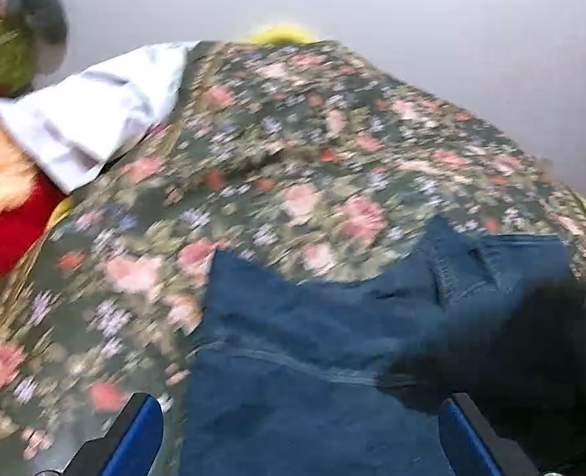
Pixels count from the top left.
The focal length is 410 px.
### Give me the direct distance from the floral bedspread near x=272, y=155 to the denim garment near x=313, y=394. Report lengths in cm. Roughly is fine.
31

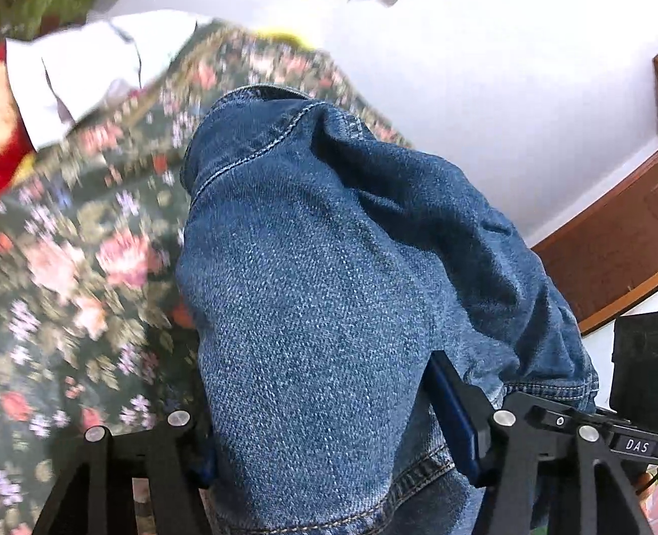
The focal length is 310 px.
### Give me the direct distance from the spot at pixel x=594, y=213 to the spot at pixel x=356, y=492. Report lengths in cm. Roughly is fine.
245

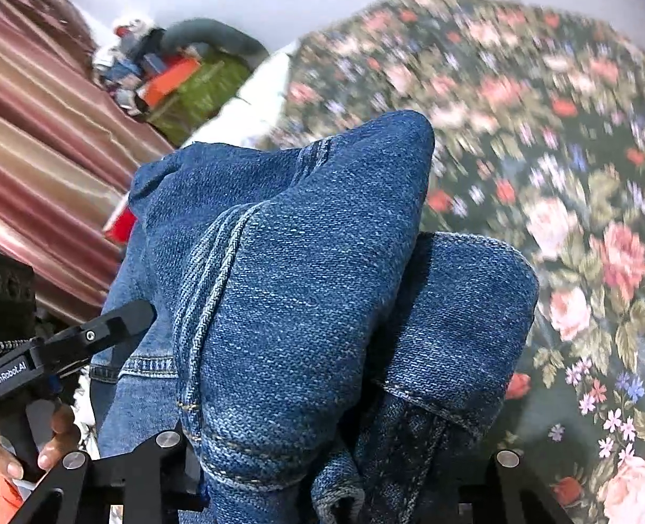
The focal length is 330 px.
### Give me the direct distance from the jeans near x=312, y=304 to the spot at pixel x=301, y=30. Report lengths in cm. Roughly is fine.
163

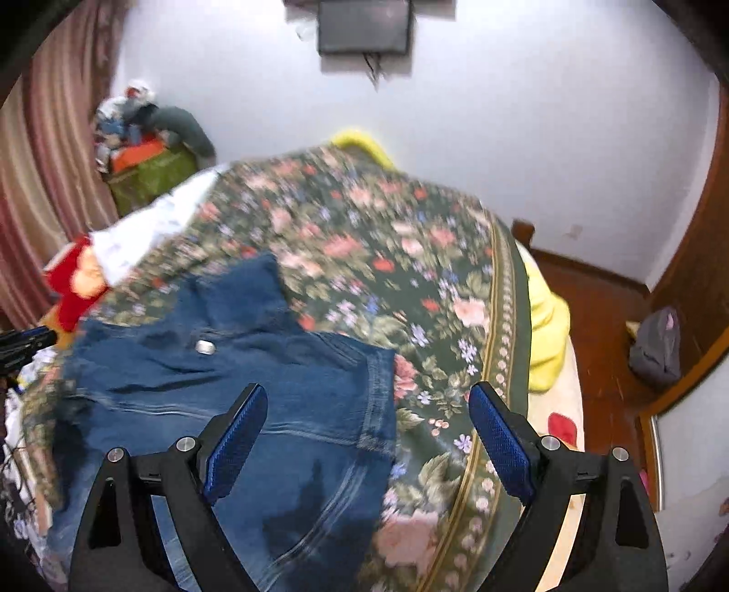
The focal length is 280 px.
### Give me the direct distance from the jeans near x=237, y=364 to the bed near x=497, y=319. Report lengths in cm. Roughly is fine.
32

